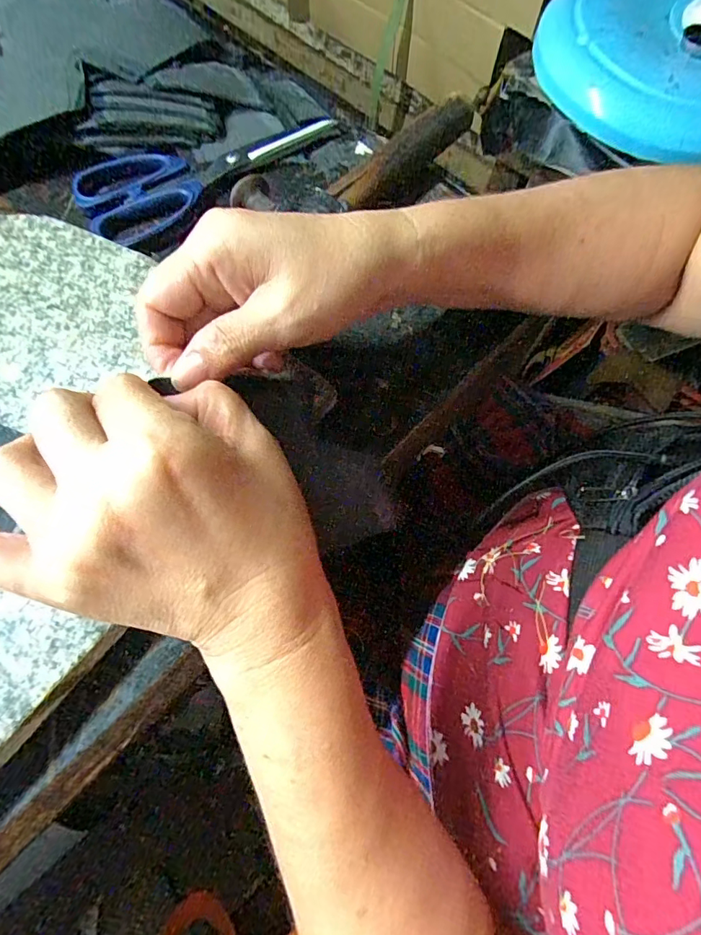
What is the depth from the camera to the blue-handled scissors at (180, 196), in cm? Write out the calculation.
Edges: (71, 184), (338, 133)
Real size across the view: about 19.6 cm
Size in pixels = sqrt((338 - 71)^2 + (184 - 133)^2) = 272 px
Focal length: about 470 px
Depth = focal length * real size / size in pixels = 470 * 19.6 / 272 = 33.9 cm
